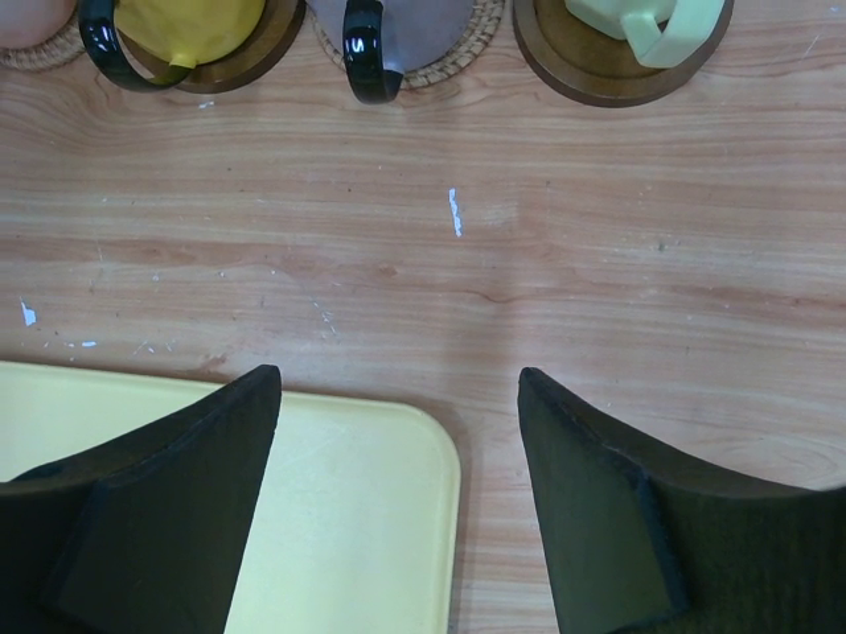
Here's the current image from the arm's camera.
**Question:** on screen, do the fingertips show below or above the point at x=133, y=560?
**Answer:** above

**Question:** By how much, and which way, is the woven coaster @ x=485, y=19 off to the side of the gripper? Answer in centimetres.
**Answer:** right: 4.2 centimeters

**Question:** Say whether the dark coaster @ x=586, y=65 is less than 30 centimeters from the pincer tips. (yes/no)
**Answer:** yes

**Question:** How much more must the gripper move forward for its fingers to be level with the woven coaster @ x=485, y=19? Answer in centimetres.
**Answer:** 21.6 centimeters

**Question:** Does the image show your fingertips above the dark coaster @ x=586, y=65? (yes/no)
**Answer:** no

